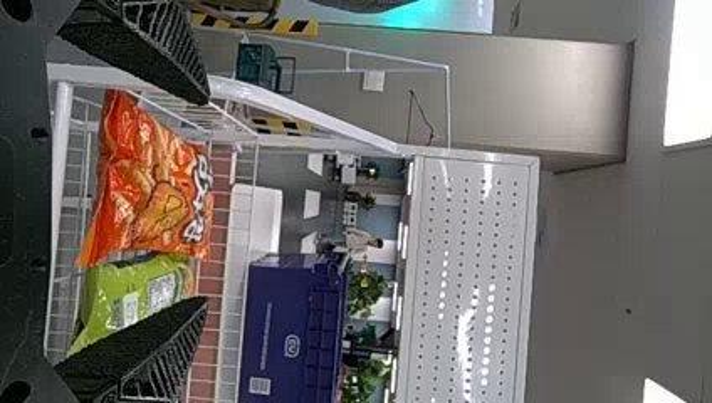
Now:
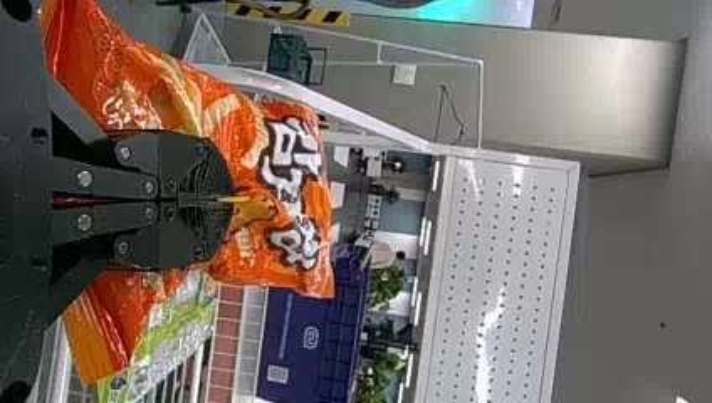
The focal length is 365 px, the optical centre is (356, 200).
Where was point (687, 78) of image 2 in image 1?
[636, 78]
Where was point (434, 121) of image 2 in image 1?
[404, 126]
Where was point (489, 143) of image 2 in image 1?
[457, 144]
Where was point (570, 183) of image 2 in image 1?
[531, 177]
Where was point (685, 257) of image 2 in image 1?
[645, 246]
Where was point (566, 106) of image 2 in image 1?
[529, 107]
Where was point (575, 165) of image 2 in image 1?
[535, 160]
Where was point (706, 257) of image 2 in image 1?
[662, 244]
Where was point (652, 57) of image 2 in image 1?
[604, 59]
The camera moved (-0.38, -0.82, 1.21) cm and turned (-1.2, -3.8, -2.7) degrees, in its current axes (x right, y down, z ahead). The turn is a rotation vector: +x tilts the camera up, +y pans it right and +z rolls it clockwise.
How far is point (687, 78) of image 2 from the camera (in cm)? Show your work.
In image 1: (636, 78)
Lens distortion: small
With the camera's turn undone = (636, 78) rotated by (1.2, 3.8, 2.7) degrees = (685, 77)
Parallax in x = 685 - 687 = -2 px, too small to triangulate
Depth by eye ≈ 203.1 cm
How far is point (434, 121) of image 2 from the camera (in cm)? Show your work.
In image 1: (404, 126)
Lens distortion: small
With the camera's turn undone = (404, 126) rotated by (1.2, 3.8, 2.7) degrees = (433, 120)
Parallax in x = 433 - 434 = -1 px, too small to triangulate
Depth by eye ≈ 211.9 cm
